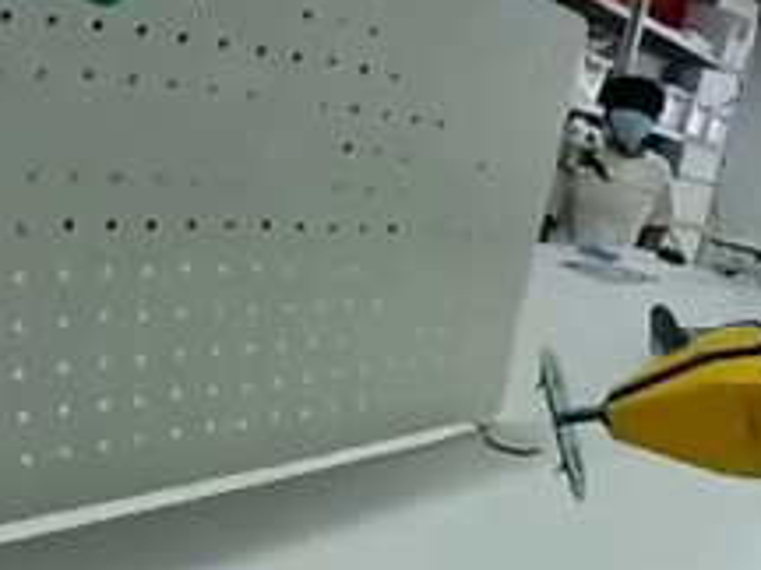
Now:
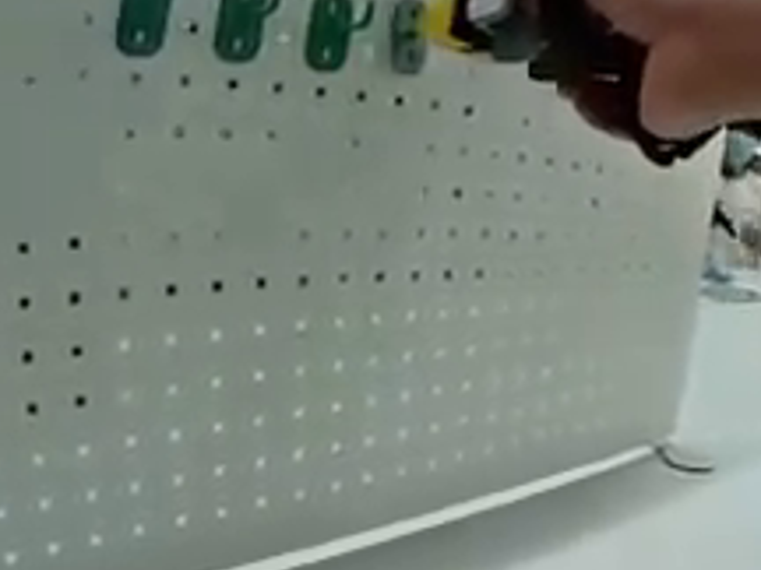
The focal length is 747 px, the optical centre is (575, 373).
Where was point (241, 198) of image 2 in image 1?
[43, 139]
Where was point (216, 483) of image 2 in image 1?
[20, 430]
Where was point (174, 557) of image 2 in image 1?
out of view
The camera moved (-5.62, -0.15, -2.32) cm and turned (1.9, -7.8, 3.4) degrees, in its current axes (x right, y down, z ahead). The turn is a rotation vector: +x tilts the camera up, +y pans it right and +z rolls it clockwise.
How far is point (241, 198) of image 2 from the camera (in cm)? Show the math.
In image 1: (43, 139)
Lens distortion: too large to triangulate
Depth ~ 34.3 cm
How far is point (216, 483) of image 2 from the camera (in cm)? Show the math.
In image 1: (20, 430)
Lens distortion: too large to triangulate
Depth ~ 37.8 cm
